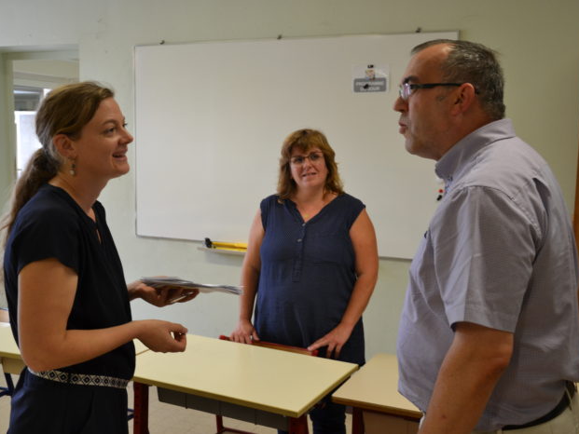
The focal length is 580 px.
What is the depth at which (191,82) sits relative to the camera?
4023 millimetres

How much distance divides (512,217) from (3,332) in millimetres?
2428

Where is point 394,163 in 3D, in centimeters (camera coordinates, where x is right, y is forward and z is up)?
(63, 352, 32)

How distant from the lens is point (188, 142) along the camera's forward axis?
4.07 m

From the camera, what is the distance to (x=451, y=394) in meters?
1.07

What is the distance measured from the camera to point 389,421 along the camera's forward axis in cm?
203

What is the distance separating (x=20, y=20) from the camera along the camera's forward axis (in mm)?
4507

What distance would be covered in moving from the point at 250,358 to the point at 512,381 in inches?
54.3

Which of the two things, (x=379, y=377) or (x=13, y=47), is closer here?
(x=379, y=377)

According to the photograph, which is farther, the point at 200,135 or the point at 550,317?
the point at 200,135

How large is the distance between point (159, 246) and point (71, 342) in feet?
9.79

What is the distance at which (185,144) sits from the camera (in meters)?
4.08

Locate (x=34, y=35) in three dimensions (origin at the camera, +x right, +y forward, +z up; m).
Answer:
(-1.99, 4.48, 1.41)

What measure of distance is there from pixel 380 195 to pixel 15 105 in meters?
3.46

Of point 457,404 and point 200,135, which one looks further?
point 200,135

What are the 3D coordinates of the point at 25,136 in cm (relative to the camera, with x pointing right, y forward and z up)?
(-231, 503, 71)

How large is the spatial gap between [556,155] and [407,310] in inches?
94.2

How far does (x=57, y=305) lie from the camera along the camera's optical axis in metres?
1.28

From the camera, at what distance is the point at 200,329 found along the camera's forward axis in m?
4.18

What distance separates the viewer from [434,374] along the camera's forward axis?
1191mm

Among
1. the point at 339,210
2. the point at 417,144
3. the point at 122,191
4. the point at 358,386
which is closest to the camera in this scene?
the point at 417,144

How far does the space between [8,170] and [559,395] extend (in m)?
4.92

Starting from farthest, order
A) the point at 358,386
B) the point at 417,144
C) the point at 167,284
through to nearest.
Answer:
1. the point at 358,386
2. the point at 167,284
3. the point at 417,144
